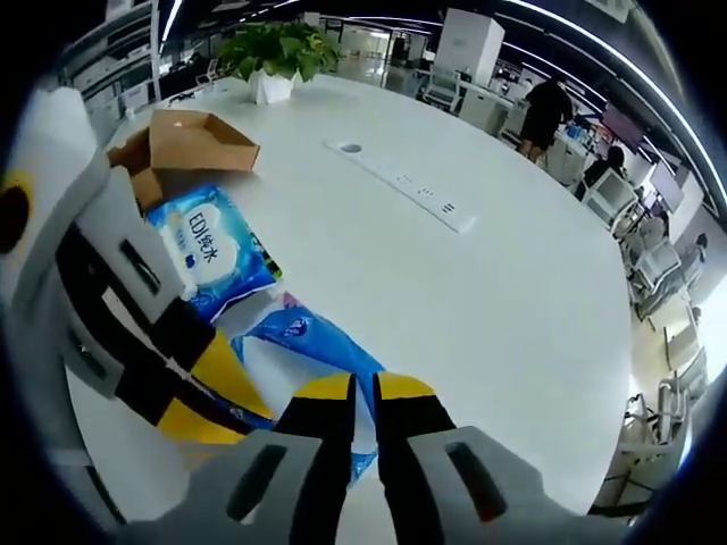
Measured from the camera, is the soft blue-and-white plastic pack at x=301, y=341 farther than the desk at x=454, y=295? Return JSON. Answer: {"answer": false}
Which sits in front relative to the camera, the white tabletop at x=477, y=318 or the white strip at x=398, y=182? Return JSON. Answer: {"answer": "white tabletop"}
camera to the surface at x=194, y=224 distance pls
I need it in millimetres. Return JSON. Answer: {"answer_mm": 204}
